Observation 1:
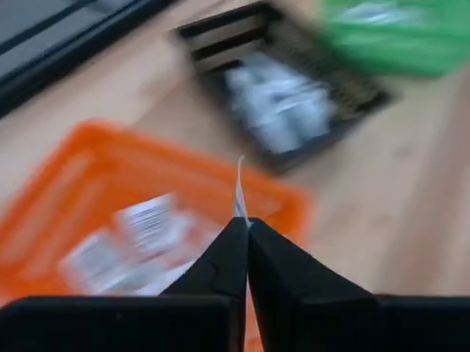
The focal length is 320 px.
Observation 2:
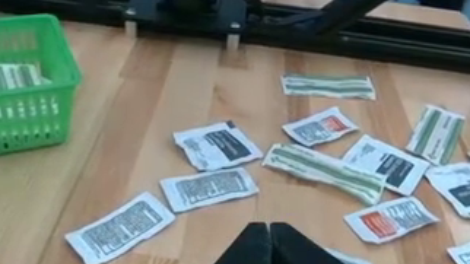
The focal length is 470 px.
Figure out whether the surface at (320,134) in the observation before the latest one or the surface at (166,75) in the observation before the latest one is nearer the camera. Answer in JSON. {"estimate": "surface at (320,134) in the observation before the latest one"}
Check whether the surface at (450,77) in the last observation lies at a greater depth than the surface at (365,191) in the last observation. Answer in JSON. {"estimate": true}
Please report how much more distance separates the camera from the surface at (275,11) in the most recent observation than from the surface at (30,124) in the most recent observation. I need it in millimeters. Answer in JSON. {"estimate_mm": 224}
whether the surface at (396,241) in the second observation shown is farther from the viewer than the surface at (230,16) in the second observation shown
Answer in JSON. {"estimate": false}
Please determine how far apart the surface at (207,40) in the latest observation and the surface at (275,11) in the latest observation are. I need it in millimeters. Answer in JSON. {"estimate_mm": 89}
